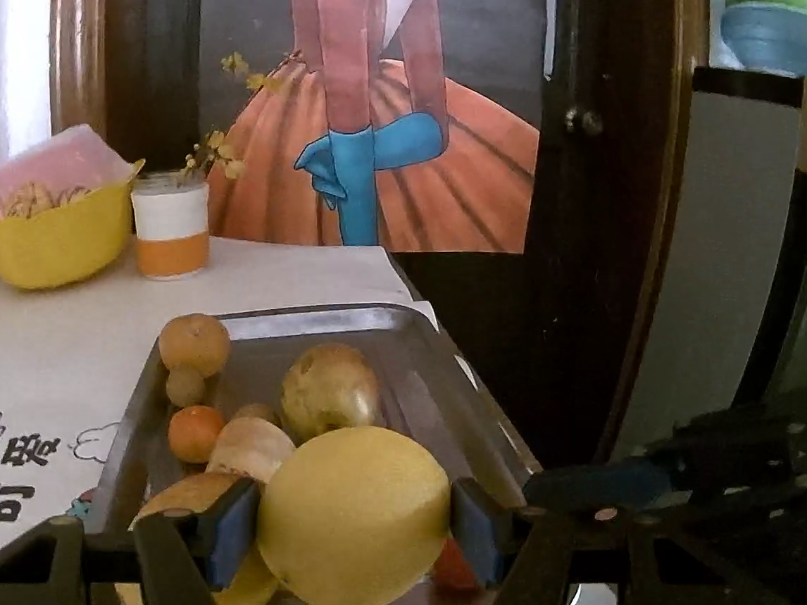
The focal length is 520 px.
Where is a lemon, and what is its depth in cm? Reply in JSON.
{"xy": [351, 524], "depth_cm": 12.4}
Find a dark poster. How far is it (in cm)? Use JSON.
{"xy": [375, 15], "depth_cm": 71.6}
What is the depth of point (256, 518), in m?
0.138
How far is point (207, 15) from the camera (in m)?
0.676
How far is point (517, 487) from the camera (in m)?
0.229
